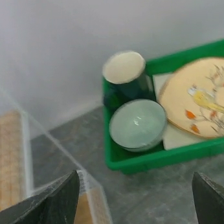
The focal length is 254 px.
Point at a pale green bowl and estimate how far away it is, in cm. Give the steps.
Location: (138, 124)
Edge pixels: (108, 126), (166, 126)
Size in pixels = 166 − 108 = 58 px
True size ≈ 11.3 cm
Distance from the camera = focal length × true size ÷ size in pixels = 254 × 11.3 ÷ 58 = 49.5 cm
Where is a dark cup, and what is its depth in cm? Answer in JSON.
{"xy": [125, 72], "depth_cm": 49.2}
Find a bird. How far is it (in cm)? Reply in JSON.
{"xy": [212, 96], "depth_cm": 50.7}
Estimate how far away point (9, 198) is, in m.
0.23
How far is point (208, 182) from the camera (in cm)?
12.3
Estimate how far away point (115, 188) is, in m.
0.49
